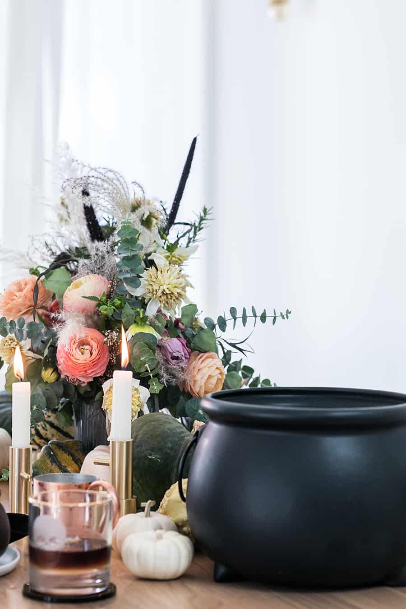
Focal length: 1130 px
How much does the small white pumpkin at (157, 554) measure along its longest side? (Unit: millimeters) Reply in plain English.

At full length, the small white pumpkin at (157, 554) measures close to 82 millimeters.

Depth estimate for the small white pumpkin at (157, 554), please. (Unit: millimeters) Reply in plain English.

The small white pumpkin at (157, 554) has a depth from the camera of 1305 millimeters.

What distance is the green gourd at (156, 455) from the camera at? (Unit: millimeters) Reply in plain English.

From the lens, the green gourd at (156, 455) is about 1593 millimeters away.

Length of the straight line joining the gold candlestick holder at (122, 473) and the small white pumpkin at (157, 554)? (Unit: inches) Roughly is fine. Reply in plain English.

The estimated distance from the small white pumpkin at (157, 554) to the gold candlestick holder at (122, 473) is 7 inches.

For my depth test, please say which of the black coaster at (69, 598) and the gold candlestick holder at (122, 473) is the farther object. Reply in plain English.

Measured from the camera, the farther of the black coaster at (69, 598) and the gold candlestick holder at (122, 473) is the gold candlestick holder.

